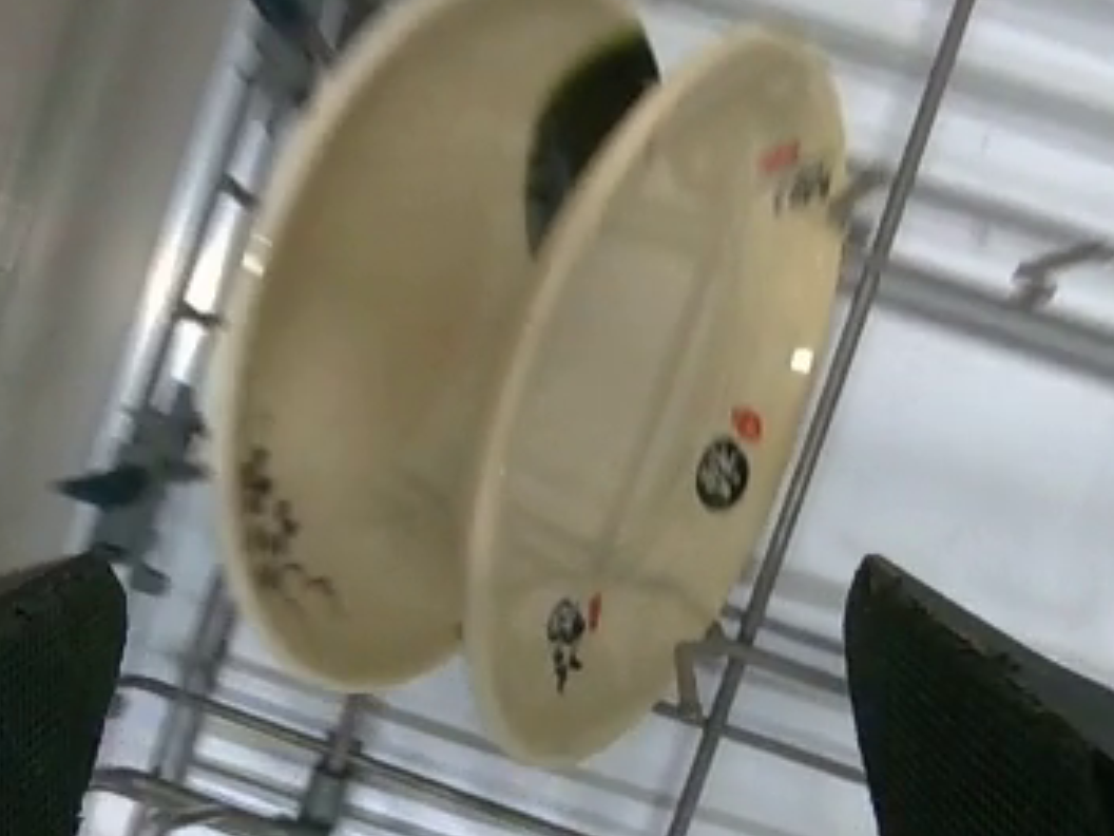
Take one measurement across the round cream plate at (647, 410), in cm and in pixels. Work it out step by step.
True size ≈ 14.3 cm
Edges: (533, 762), (771, 34)
Size in pixels = sqrt((771 - 533)^2 + (762 - 34)^2) = 766 px
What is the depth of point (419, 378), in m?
0.255
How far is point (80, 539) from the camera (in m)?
0.269
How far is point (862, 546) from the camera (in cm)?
33.1
